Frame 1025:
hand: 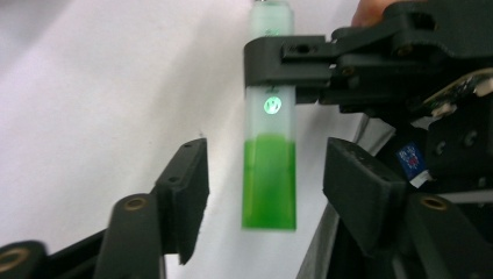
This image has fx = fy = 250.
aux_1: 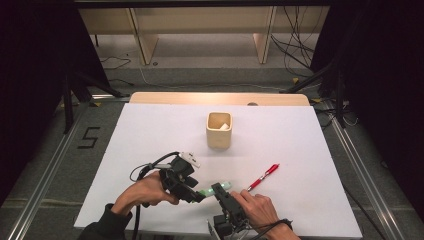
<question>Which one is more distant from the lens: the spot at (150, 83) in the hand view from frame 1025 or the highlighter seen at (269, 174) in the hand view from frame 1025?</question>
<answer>spot at (150, 83) in the hand view from frame 1025</answer>
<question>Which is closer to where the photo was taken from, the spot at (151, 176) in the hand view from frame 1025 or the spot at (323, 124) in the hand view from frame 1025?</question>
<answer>spot at (151, 176) in the hand view from frame 1025</answer>
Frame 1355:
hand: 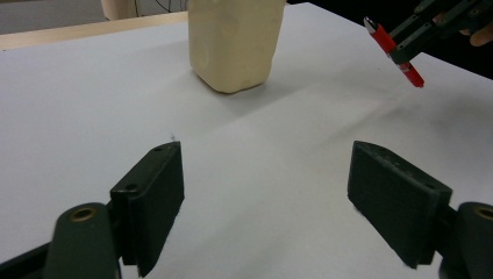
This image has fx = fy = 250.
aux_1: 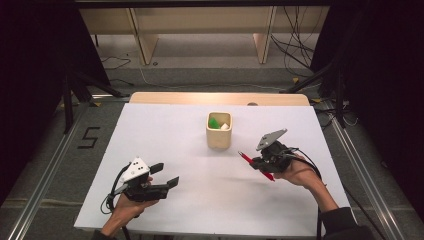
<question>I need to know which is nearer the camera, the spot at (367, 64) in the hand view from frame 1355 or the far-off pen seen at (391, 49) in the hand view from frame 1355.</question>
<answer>far-off pen seen at (391, 49) in the hand view from frame 1355</answer>
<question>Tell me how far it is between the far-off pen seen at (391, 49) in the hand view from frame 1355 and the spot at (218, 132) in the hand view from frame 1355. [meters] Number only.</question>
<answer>0.198</answer>
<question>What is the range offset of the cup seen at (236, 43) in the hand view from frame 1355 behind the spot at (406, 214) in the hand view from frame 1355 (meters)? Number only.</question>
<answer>0.176</answer>
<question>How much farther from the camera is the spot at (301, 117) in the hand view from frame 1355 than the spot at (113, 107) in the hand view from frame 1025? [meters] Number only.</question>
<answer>0.112</answer>
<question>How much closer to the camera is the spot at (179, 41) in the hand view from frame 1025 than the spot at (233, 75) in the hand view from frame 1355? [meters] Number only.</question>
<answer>0.073</answer>
